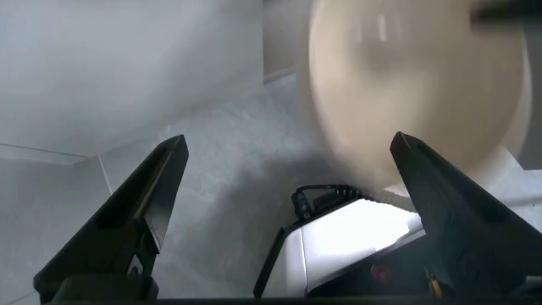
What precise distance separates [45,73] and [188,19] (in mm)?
152

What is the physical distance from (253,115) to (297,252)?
0.37 m

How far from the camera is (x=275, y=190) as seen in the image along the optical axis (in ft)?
2.21

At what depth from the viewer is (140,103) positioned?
1.364ft

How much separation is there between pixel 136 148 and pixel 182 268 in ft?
1.02

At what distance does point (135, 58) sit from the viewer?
306 mm

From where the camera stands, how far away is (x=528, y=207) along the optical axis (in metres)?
0.68

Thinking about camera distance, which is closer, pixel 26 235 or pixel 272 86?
pixel 26 235

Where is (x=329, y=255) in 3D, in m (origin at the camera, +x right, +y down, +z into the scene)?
(0.092, 0.161, 0.439)

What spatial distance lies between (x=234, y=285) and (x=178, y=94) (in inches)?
18.13

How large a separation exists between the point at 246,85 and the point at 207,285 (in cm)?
47.1

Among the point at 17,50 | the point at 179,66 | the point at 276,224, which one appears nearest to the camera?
the point at 17,50

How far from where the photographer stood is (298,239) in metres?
0.44

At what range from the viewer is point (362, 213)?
1.460 feet

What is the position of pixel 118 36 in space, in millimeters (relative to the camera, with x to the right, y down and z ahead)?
(-150, -115, 265)

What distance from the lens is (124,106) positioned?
404 millimetres

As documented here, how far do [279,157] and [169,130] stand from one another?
0.28m

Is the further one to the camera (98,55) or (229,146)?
(229,146)

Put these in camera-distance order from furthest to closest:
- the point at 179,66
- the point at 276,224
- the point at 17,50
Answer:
the point at 276,224
the point at 179,66
the point at 17,50

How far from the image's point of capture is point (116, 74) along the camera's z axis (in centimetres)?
32.0

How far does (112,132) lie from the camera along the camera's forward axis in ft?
1.56

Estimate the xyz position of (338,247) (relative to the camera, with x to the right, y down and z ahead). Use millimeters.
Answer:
(106, 149, 441)

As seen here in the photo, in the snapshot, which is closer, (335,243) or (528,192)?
(335,243)
